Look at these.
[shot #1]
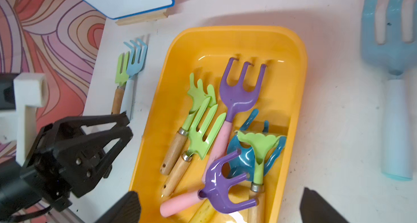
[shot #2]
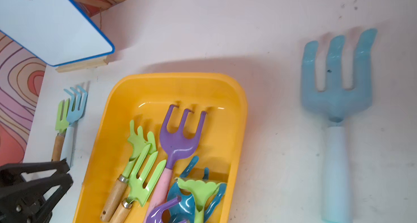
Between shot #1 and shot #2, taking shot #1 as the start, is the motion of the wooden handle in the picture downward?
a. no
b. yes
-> b
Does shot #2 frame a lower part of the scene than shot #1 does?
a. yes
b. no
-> b
